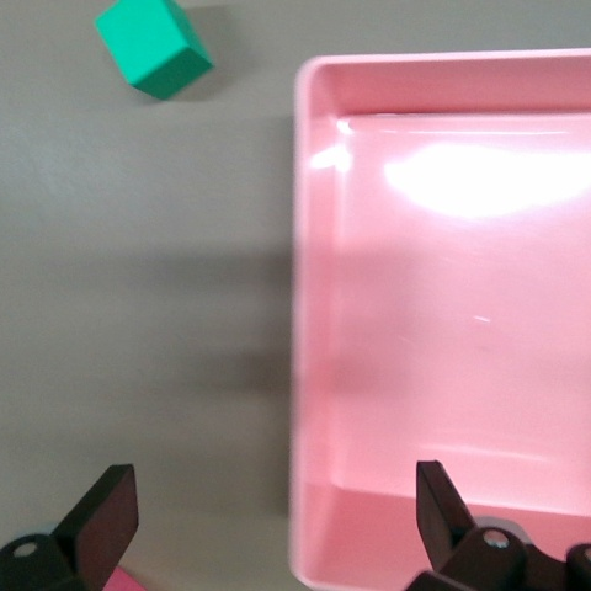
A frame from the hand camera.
vertical fingertip jog to the green cube at (153, 43) in wrist frame (cm; use signs: + is down) = -20.8
the pink tray at (498, 233) forward separation from the jaw tips along the approach axis (cm) = 18.5
tool-frame planar gripper move to the pink tray at (498, 233) (cm; count right and down as positive) = 14.8, -8.5
range to the green cube at (153, 43) (cm) = 30.9
the green cube at (153, 43) lateral position vs fingertips (cm; count right as positive) = -8.9
